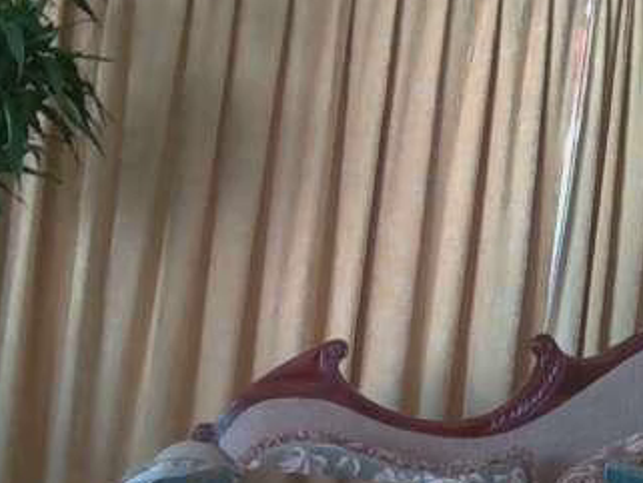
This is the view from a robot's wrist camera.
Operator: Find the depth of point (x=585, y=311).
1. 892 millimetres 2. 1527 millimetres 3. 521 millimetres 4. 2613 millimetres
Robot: 4.
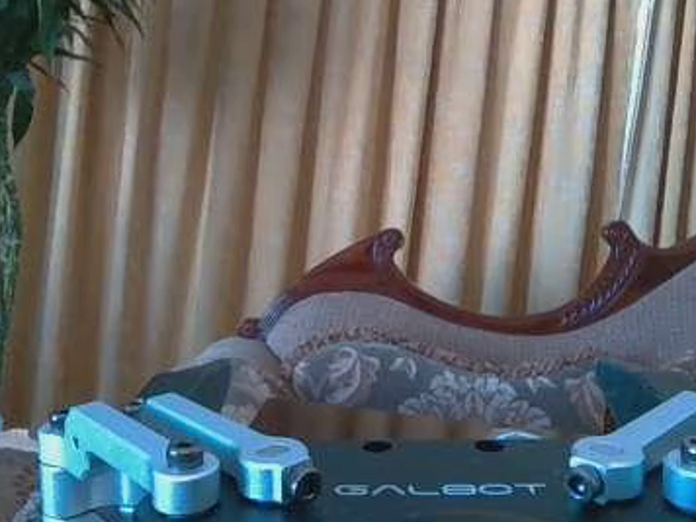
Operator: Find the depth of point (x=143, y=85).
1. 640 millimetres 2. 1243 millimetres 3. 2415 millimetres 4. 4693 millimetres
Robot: 3.
